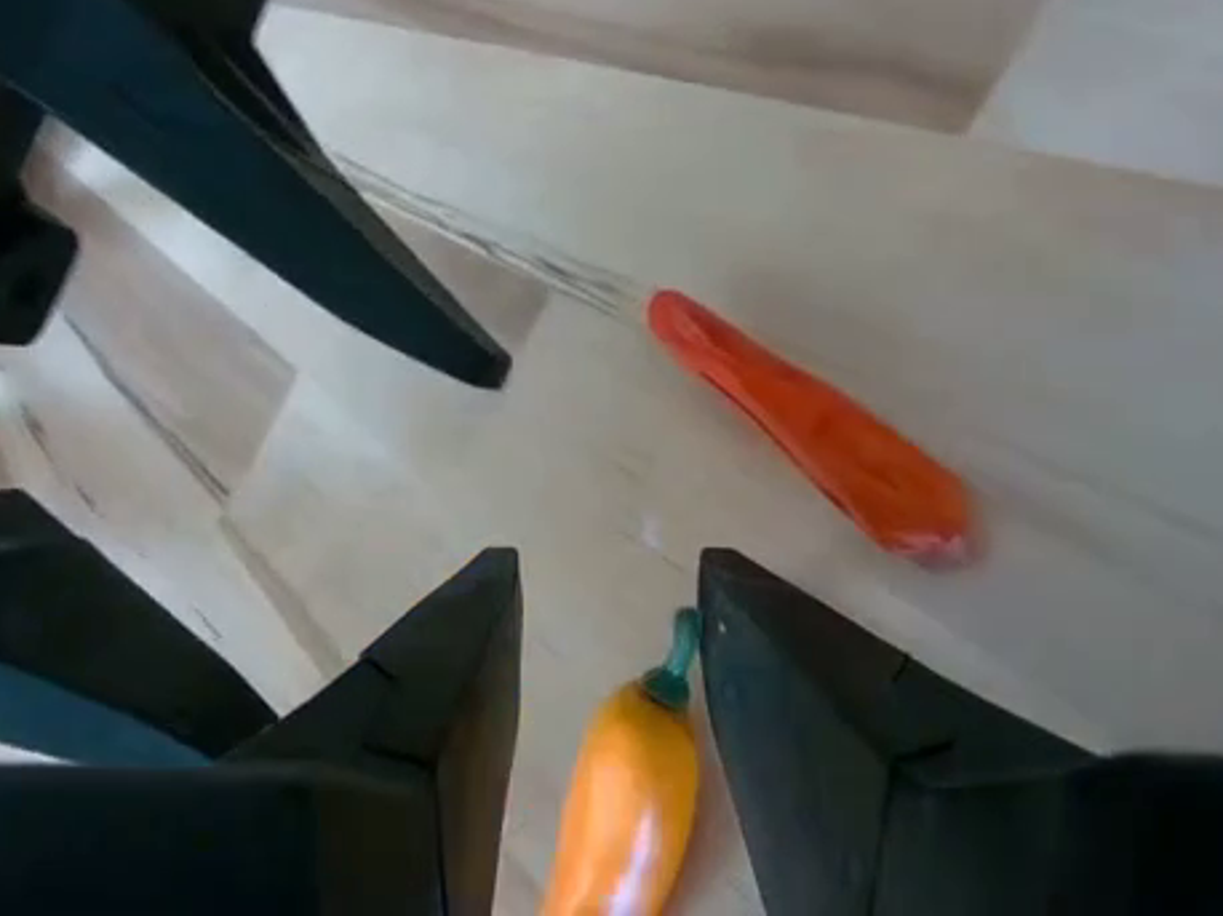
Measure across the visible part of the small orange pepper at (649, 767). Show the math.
Physical size ≈ 1.6 cm
Edges: (578, 753), (698, 777)
Apparent size = √((698 − 578)² + (777 − 753)²) = 122 px
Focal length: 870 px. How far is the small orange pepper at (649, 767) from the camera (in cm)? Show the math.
Depth = focal length × physical size / apparent size = 870 × 1.6 / 122 = 11.4 cm
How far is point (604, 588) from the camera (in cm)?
12.9
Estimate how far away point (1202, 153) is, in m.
0.094
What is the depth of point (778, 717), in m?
0.078
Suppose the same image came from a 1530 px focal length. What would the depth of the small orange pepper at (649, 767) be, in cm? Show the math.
Depth = focal length × physical size / apparent size = 1530 × 1.6 / 122 = 20.1 cm
